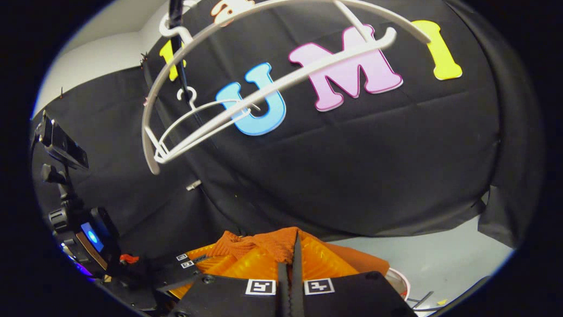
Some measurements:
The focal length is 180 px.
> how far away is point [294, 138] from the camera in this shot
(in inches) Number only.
30
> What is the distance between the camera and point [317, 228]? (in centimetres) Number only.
105
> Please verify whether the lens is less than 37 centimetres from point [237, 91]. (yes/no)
No
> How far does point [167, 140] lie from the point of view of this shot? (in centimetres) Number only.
95
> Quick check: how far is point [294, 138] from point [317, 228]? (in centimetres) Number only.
70
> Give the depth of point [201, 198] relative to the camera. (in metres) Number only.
1.07
